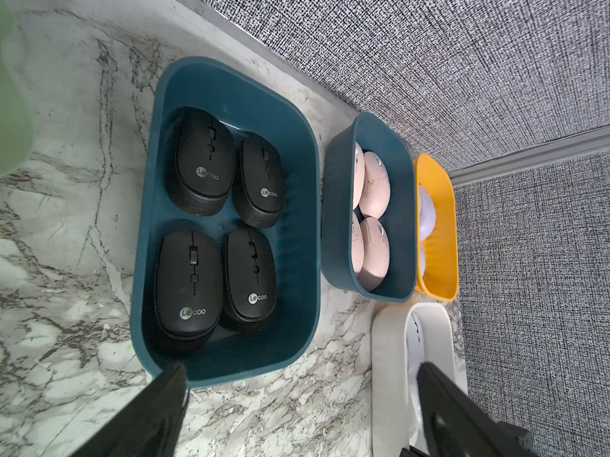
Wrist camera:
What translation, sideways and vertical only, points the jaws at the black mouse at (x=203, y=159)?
Left by 8.6cm, up by 2.9cm
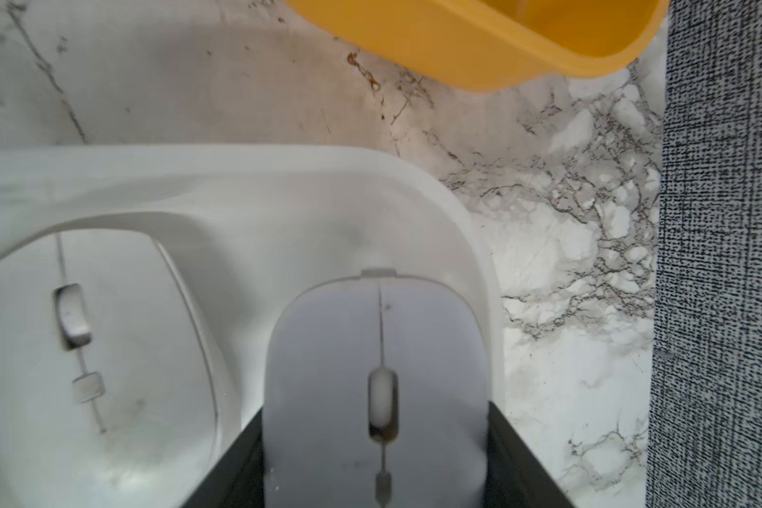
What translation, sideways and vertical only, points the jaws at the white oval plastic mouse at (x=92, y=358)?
Left by 9.1cm, up by 1.3cm
